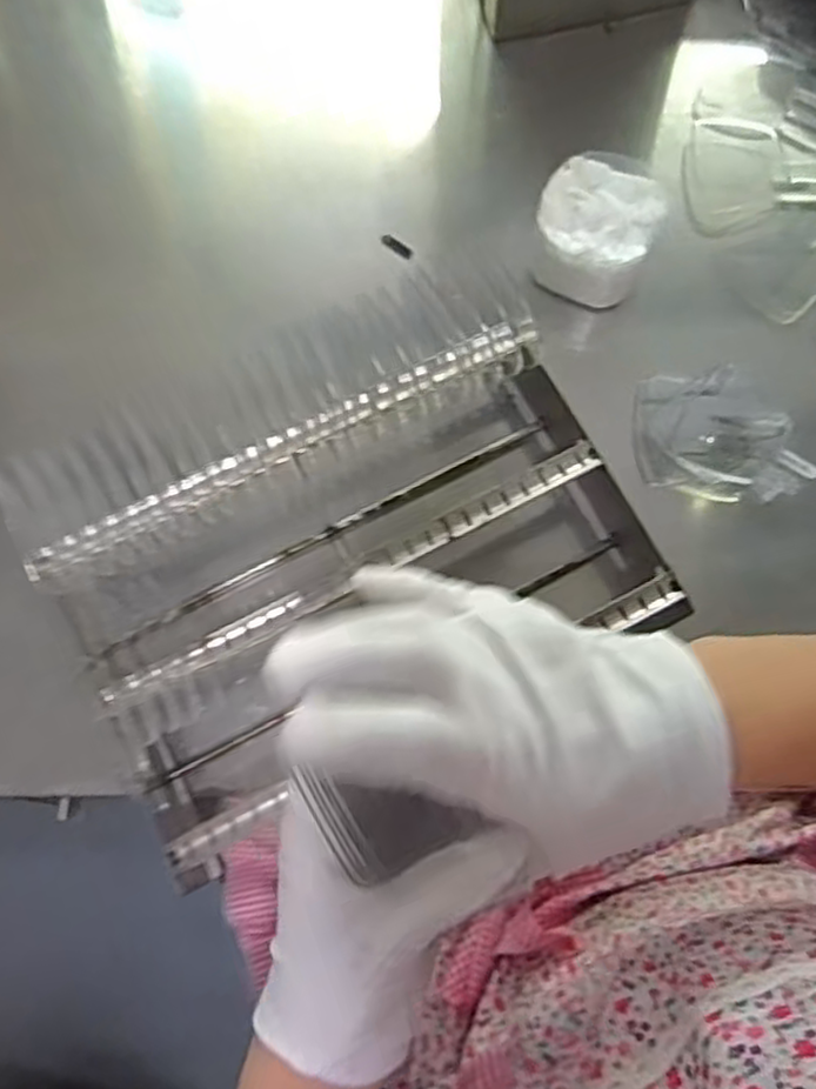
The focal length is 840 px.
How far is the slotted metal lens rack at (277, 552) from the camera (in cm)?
50.8
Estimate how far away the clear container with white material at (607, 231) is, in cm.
54.0
